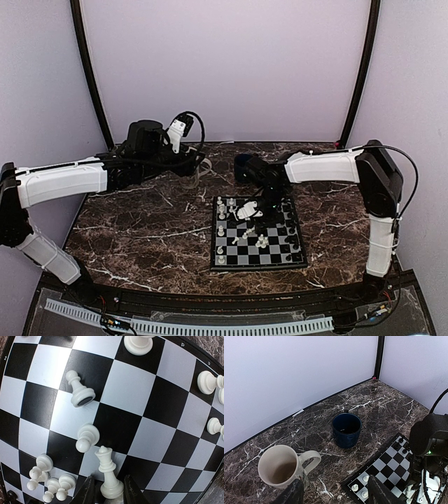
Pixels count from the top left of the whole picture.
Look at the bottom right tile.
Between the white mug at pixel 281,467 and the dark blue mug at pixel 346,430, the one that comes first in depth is the white mug.
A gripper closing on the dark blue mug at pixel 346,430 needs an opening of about 7.8 cm.
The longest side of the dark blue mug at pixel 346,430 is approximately 11.4 cm.
